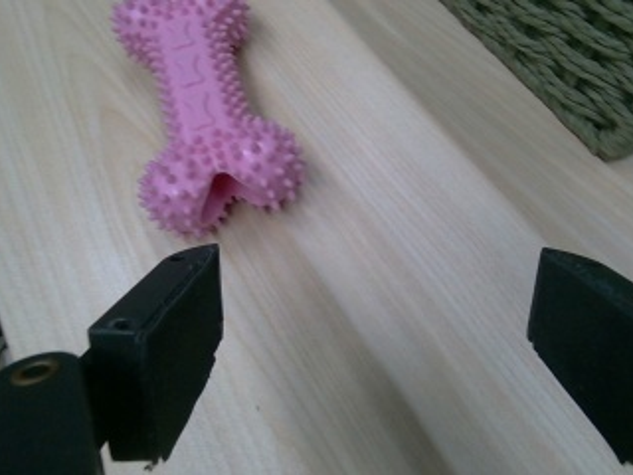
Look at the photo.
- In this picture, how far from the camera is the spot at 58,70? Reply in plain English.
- Depth: 21.1cm.
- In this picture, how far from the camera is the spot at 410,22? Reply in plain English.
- Depth: 19.9cm.
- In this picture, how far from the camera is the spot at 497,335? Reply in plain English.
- Depth: 14.2cm.
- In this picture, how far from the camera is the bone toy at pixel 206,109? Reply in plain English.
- Depth: 15.7cm.
